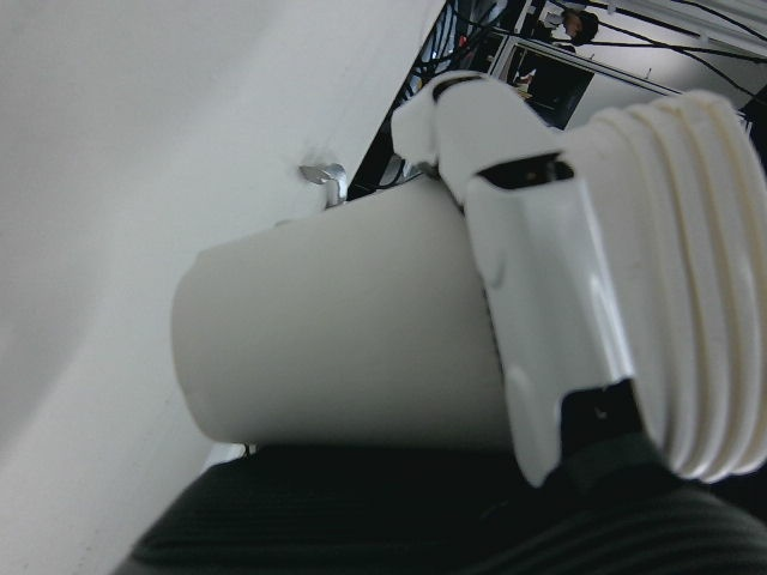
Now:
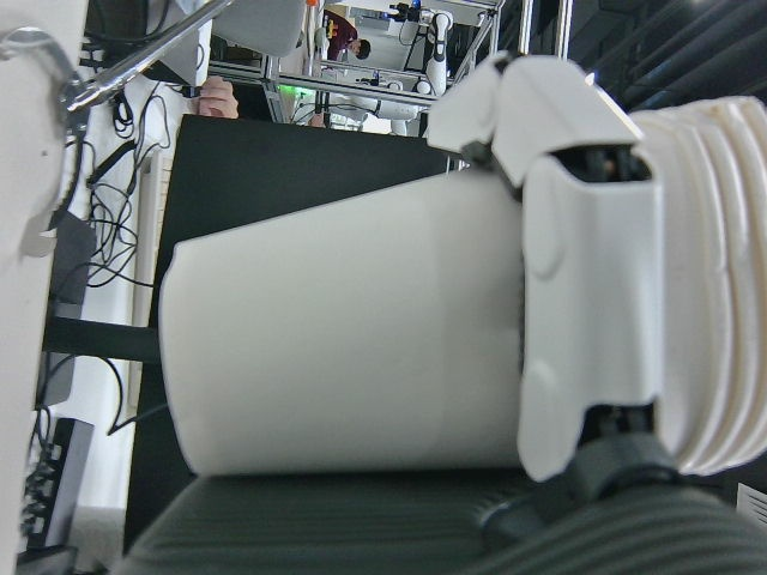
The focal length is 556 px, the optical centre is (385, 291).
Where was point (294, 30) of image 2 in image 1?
hidden
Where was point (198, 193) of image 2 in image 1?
hidden
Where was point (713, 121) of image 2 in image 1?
moved
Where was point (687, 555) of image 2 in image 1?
on the gripper
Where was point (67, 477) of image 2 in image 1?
hidden
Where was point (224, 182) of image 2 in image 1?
hidden
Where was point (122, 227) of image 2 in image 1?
hidden
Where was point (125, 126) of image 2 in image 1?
hidden
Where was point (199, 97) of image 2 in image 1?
hidden
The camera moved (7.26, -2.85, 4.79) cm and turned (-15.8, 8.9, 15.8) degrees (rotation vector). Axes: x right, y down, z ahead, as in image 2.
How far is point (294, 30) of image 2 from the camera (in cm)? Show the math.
Match in image 1: hidden, so can't triangulate
Depth ≈ 161.6 cm
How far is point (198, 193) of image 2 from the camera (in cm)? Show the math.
Match in image 1: hidden, so can't triangulate
Depth ≈ 63.6 cm
